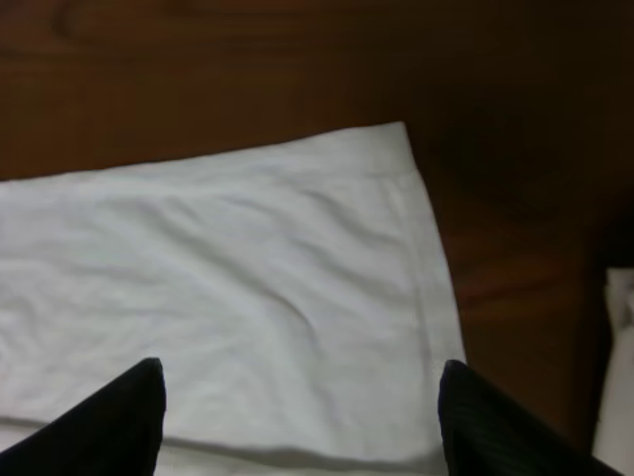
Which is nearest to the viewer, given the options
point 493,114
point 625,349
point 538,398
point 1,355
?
point 625,349

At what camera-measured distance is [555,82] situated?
28.3 centimetres

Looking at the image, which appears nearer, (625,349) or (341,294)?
(625,349)

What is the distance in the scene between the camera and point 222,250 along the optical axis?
29.9 cm

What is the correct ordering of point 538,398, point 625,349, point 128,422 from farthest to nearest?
1. point 538,398
2. point 625,349
3. point 128,422

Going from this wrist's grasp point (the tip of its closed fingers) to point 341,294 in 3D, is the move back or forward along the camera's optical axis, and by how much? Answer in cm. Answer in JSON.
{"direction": "forward", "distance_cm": 18.9}

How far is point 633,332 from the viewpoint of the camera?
0.22 metres

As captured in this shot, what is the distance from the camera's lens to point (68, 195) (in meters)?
0.32

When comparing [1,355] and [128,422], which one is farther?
[1,355]

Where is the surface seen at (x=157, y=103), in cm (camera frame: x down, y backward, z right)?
(-10.3, -32.2, -12.2)

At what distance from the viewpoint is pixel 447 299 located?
274 mm

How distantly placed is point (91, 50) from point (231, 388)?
28.6 cm

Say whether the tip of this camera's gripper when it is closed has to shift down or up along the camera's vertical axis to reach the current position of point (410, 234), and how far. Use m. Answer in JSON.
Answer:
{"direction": "up", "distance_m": 0.037}

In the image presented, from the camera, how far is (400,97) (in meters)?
0.30

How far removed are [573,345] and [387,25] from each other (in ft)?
0.80

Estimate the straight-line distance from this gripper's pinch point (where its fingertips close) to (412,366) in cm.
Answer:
19.4

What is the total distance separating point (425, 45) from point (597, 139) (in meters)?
0.13

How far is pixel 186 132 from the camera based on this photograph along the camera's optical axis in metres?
0.32

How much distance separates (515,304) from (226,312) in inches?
7.35

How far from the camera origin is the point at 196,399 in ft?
0.94

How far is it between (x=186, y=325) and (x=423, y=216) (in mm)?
177

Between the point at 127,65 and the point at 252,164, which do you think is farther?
the point at 127,65

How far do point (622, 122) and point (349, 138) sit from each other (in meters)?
0.17

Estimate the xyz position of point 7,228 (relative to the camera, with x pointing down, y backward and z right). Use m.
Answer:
(-0.008, -0.325, -0.243)

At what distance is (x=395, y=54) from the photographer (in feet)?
0.99

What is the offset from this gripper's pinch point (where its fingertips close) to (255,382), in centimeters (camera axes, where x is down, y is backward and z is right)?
(6.2, -18.9, -3.7)

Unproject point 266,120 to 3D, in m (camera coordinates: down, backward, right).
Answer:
(-0.085, -0.308, -0.037)
